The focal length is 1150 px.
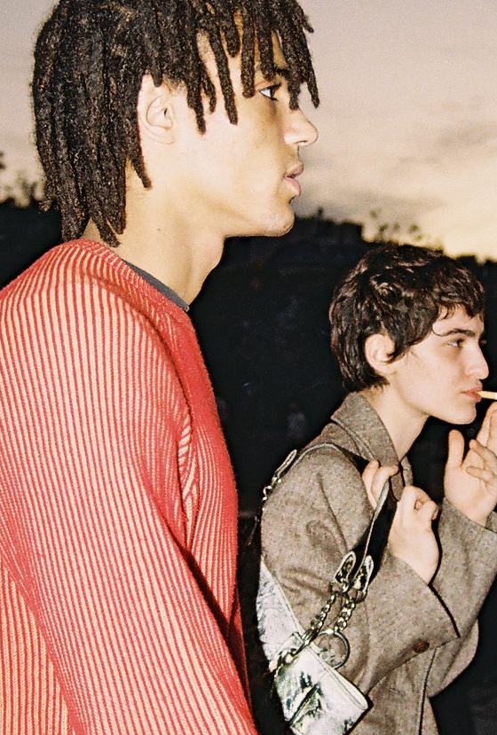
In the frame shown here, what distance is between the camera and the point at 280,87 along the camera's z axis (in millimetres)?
1445

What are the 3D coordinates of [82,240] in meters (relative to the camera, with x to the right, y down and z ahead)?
(-0.18, -0.14, 1.27)

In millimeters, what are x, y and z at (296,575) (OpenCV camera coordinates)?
(93, 402, 2203)

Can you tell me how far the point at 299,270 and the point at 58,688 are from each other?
103 ft

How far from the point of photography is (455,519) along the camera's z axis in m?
2.61

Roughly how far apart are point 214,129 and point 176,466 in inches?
19.6

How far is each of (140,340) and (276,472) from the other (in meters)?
1.54

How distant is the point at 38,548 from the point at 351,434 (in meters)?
1.83

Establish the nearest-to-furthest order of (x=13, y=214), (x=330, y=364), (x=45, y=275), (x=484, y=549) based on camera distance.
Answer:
1. (x=45, y=275)
2. (x=484, y=549)
3. (x=330, y=364)
4. (x=13, y=214)

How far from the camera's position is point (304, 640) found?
6.63 feet

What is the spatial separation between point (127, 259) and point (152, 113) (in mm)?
174

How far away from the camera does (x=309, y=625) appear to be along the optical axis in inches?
82.1

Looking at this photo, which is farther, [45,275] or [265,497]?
[265,497]

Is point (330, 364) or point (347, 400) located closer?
point (347, 400)

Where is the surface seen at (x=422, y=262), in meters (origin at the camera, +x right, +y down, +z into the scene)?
(0.43, -0.26, 2.88)

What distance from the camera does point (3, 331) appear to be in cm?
105

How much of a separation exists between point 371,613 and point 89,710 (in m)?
1.30

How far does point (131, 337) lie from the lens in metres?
1.04

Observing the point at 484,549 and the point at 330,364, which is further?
the point at 330,364

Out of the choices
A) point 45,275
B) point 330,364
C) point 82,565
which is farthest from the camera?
point 330,364

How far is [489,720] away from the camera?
6.88 metres

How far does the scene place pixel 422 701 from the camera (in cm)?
231

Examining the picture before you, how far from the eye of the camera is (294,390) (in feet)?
99.0
